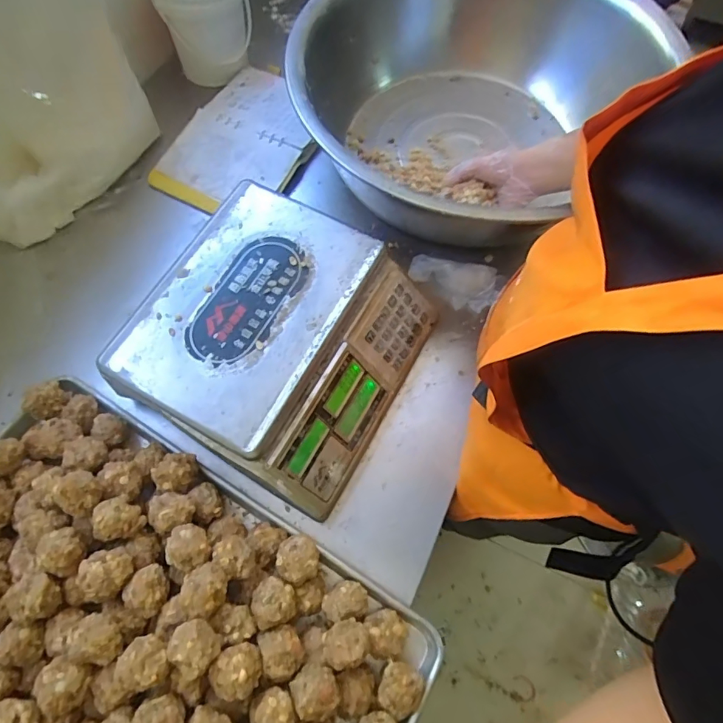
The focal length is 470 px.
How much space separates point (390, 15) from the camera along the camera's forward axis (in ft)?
2.508

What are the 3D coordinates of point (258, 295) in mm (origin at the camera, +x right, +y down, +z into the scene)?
(-127, -81, 561)

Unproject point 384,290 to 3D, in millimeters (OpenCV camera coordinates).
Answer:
(28, -92, 606)

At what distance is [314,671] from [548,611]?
3.374 ft

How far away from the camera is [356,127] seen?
0.821 m

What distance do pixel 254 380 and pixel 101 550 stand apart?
237 millimetres

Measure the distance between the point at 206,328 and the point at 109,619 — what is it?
1.042ft

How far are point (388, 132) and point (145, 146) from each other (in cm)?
43.2

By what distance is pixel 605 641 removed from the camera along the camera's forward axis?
117.0 centimetres

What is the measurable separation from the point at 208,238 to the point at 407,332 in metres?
0.288

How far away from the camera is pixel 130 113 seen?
72.8 centimetres

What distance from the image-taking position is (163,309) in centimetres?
54.8

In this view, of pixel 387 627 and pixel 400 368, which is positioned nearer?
pixel 387 627

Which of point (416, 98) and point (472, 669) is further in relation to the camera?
point (472, 669)

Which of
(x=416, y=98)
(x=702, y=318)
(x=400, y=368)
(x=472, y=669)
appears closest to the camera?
(x=702, y=318)

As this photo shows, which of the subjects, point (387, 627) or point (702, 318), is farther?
point (387, 627)

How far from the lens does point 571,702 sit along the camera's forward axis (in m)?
1.223

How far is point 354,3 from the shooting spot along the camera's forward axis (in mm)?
718

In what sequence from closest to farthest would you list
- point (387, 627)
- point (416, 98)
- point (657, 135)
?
point (657, 135), point (387, 627), point (416, 98)

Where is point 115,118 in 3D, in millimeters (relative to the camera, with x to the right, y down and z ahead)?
(-391, -385, 710)

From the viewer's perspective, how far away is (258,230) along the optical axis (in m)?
0.598

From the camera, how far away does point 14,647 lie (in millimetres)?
445

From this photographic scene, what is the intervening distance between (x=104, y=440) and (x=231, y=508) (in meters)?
0.181
